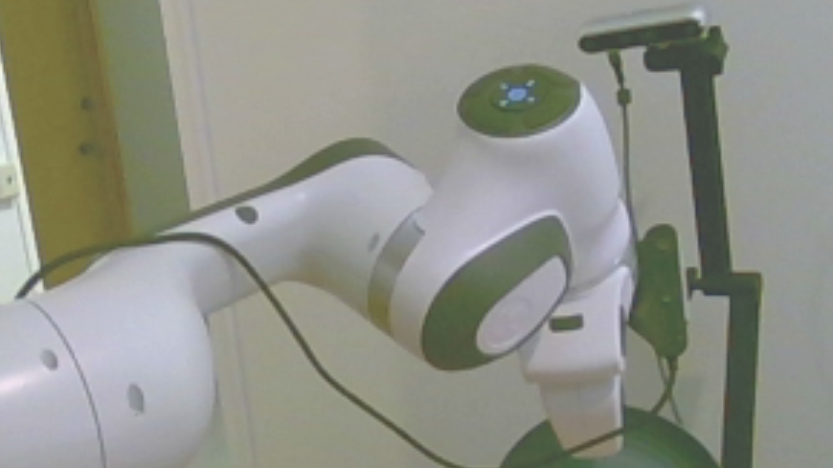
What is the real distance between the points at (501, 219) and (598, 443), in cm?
20.1
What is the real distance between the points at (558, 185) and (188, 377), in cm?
25.1
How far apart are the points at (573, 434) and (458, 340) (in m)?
0.16
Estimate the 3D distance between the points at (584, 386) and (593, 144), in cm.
16.4
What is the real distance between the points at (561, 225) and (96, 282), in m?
0.27
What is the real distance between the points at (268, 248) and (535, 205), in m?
0.16
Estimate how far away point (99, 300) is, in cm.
51.3
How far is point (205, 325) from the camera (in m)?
0.54
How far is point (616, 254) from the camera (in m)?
0.69
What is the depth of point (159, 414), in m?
0.50
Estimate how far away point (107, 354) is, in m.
0.49
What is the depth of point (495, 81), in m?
0.64
